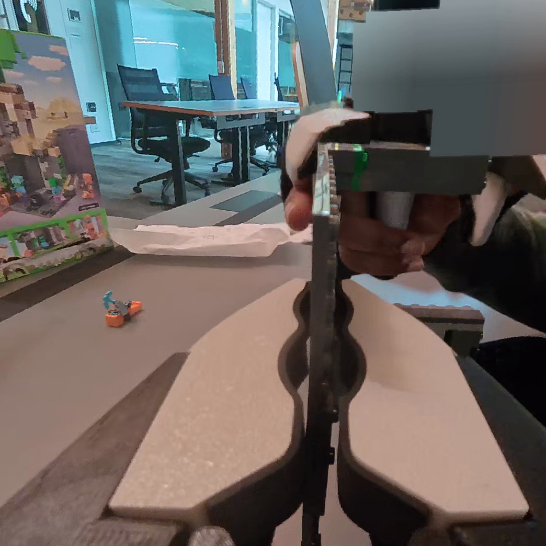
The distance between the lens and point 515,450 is 6.5 centimetres.
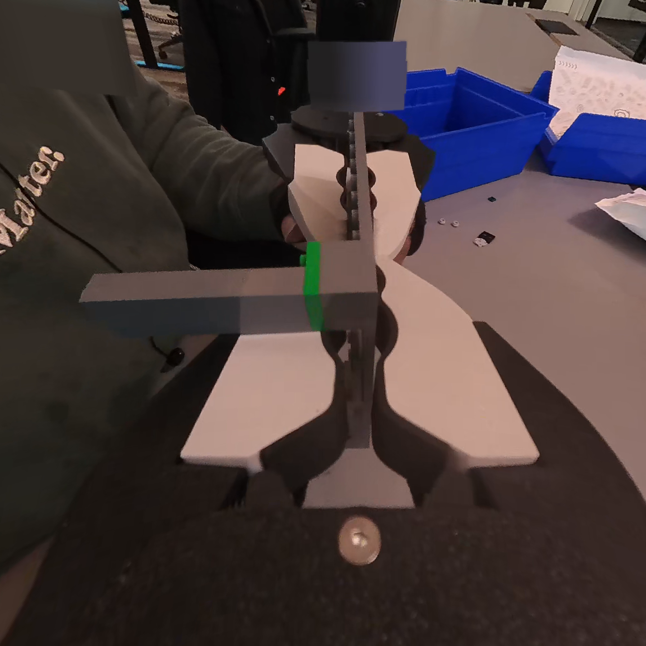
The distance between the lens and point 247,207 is 34.6 centimetres.
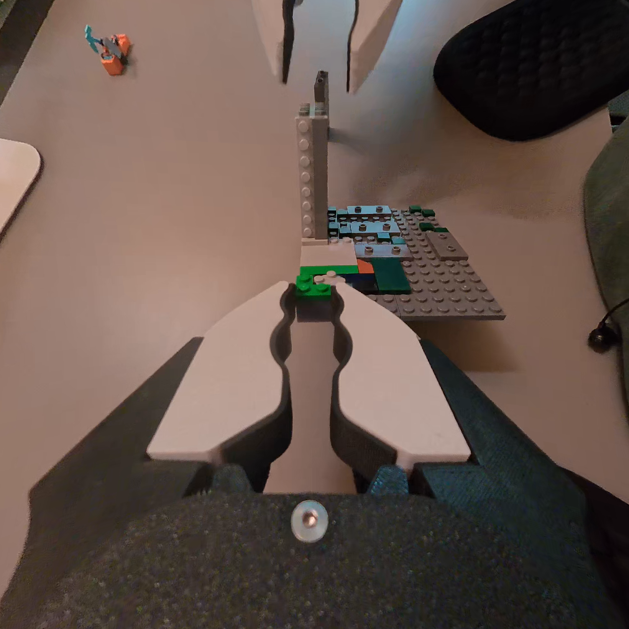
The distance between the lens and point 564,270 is 22.3 centimetres.
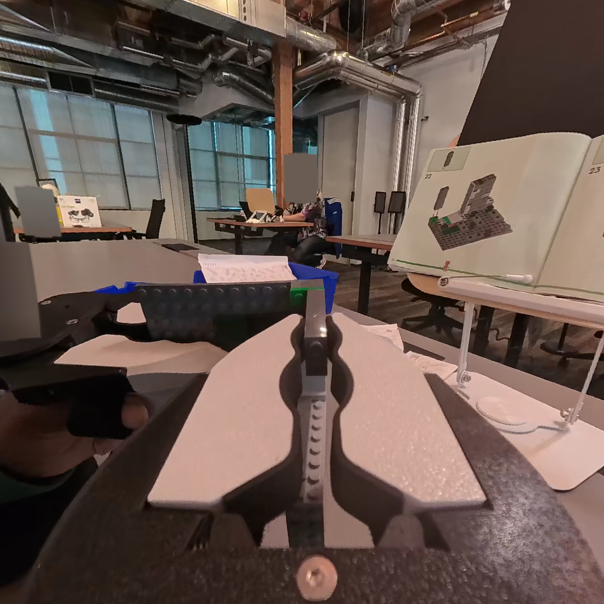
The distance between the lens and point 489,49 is 435.9 centimetres.
